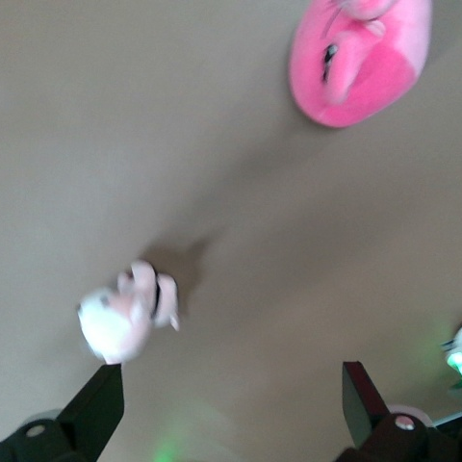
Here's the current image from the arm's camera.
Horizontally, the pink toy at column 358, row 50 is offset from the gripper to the right.
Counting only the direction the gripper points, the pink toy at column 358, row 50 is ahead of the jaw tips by 0.213 metres.
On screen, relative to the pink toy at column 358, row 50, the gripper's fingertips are lower.
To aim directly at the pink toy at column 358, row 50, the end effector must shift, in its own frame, up.
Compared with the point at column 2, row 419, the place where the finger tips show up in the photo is higher.
